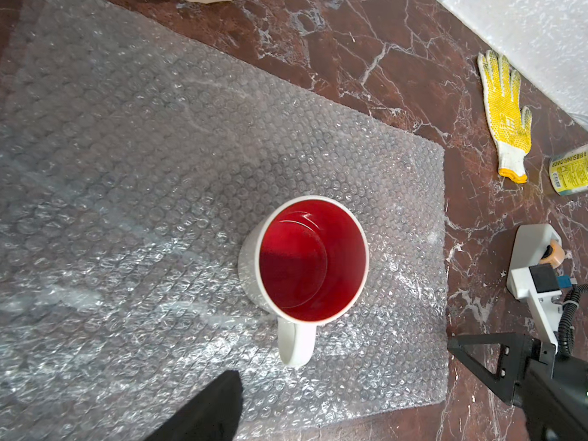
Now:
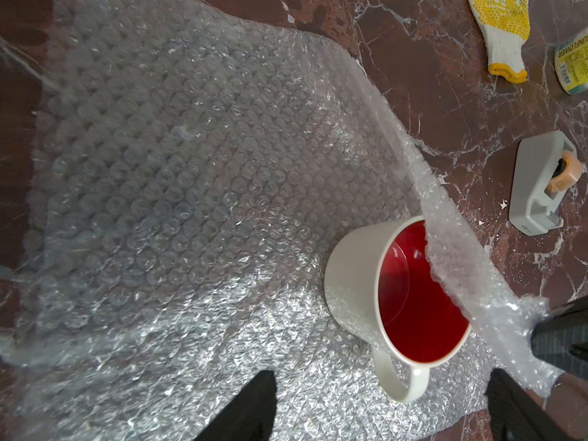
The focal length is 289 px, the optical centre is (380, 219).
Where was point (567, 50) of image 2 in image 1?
[559, 163]
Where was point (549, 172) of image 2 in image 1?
[539, 254]
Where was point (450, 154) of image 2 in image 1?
[466, 229]
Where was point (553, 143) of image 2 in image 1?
[543, 232]
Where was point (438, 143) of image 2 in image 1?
[458, 220]
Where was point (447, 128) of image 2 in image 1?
[466, 210]
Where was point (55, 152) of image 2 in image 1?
[246, 199]
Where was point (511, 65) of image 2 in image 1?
[515, 171]
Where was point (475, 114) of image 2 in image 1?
[486, 202]
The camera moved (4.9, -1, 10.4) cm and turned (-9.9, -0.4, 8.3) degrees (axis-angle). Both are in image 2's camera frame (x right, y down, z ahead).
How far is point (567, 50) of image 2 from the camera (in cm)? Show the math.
In image 1: (559, 163)
Lens distortion: small, but non-square pixels can throw off triangulation
Depth ≈ 45.0 cm
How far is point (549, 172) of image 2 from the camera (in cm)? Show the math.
In image 1: (539, 254)
Lens distortion: small
Without the rotation = (539, 254) rotated by (9.9, 0.4, -8.3) degrees = (542, 181)
Parallax in y = 181 − 172 = 9 px, too small to triangulate
Depth ≈ 34.7 cm
